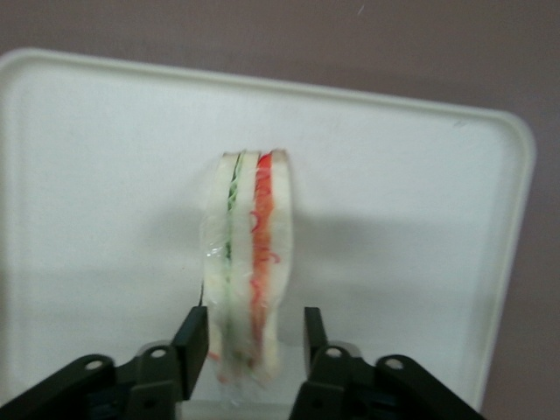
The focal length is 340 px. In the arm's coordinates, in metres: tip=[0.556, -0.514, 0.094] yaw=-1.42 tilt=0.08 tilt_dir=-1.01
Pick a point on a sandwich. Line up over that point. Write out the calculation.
Sandwich: pixel (247, 280)
Going straight down, the gripper lands at: (256, 298)
Gap right in the image ≈ -0.006 m
Gap up in the image ≈ 0.010 m
Image right, in the arm's axes = (cos(yaw), sin(yaw)) = (cos(-1.42), sin(-1.42)) = (0.150, -0.989)
Image up, in the arm's axes = (-sin(yaw), cos(yaw)) = (0.989, 0.150)
Move = gap right × image right + gap up × image up = -0.006 × (0.150, -0.989) + 0.010 × (0.989, 0.150) = (0.009, 0.007) m
Goal = tip + move = (0.556, -0.514) + (0.009, 0.007) = (0.565, -0.507) m
Length of the move = √(0.009² + 0.007²) = 0.011 m
Lined up to begin with (within 0.02 m)? 0.011 < 0.02, so yes
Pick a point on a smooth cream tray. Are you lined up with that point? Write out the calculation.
Smooth cream tray: pixel (420, 220)
Going straight down, the gripper lands at: (256, 298)
Gap right in the image ≈ 0.125 m
Gap up in the image ≈ 0.035 m
Image right, in the arm's axes = (cos(yaw), sin(yaw)) = (cos(-1.42), sin(-1.42)) = (0.150, -0.989)
Image up, in the arm's axes = (-sin(yaw), cos(yaw)) = (0.989, 0.150)
Move = gap right × image right + gap up × image up = 0.125 × (0.150, -0.989) + 0.035 × (0.989, 0.150) = (0.053, -0.118) m
Goal = tip + move = (0.556, -0.514) + (0.053, -0.118) = (0.609, -0.632) m
Length of the move = √(0.053² + (-0.118)²) = 0.129 m
Lined up (within 0.02 m)? 0.129 ≥ 0.02, so no
